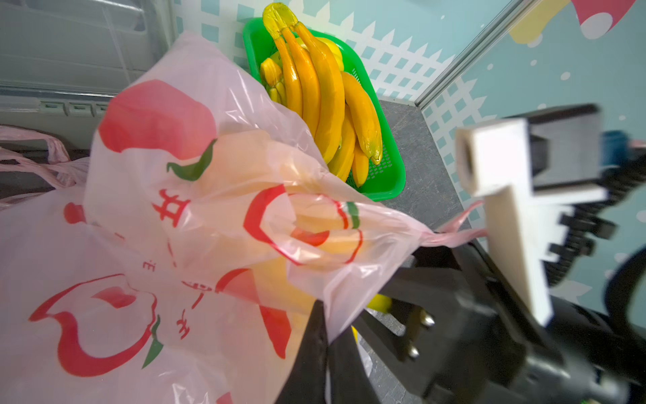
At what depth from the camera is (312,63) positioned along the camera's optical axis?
1.164 feet

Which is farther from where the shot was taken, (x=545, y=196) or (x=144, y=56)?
(x=144, y=56)

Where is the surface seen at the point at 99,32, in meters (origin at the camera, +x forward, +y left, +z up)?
(0.191, 0.193, 0.129)

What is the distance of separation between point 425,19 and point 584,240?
621mm

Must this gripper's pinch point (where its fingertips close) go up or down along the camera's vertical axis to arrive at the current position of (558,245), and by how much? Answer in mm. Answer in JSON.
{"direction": "up", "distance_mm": 30}

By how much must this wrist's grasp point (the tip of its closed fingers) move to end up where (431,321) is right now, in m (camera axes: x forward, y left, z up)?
(0.011, -0.049, -0.005)

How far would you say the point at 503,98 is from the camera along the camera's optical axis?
1.989 ft

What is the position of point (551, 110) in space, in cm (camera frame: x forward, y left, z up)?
(8.5, -8.5, 3.0)

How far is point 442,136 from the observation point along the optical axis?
76.2cm

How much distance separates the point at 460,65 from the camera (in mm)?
678

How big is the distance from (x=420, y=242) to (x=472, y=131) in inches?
2.21

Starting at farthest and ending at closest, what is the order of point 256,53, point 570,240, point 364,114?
point 256,53 → point 364,114 → point 570,240

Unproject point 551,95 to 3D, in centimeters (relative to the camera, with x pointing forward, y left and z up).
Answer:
(52.2, -52.4, 21.7)

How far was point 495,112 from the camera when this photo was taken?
0.625 metres

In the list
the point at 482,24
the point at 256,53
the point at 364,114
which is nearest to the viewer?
the point at 364,114

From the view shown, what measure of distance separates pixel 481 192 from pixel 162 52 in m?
0.299

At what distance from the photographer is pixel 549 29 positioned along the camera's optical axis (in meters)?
0.519

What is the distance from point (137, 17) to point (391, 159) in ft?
1.334

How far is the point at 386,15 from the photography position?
50.9cm

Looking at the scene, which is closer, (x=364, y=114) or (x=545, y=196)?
(x=545, y=196)

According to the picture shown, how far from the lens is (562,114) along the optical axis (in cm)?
8.2

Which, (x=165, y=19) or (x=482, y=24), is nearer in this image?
(x=165, y=19)

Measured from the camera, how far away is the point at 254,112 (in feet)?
0.546

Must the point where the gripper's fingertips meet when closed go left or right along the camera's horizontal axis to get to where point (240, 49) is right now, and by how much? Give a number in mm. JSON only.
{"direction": "left", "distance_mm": 184}

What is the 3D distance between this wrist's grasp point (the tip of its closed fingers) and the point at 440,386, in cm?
6.8

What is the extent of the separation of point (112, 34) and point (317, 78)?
0.240 metres

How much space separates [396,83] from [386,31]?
0.184 metres
